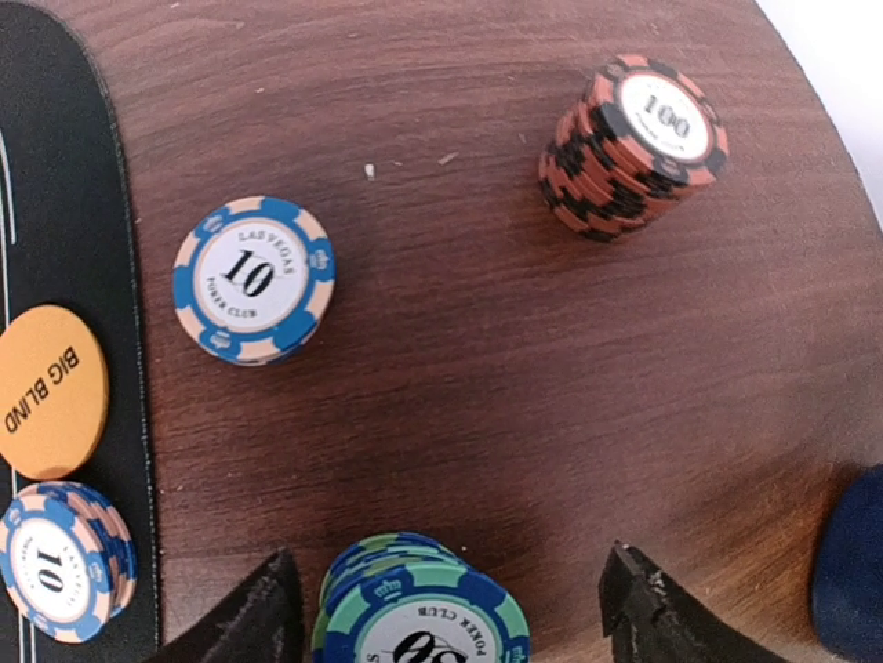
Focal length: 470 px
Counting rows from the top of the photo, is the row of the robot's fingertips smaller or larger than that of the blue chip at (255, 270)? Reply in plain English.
The row number is larger for the robot's fingertips.
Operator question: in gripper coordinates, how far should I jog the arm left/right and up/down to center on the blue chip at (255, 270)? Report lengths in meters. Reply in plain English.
To line the gripper up with the blue chip at (255, 270) in its own frame, it should move 0.046 m left and 0.059 m up.
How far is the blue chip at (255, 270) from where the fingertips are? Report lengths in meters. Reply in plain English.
The fingertips are 0.082 m from the blue chip at (255, 270).
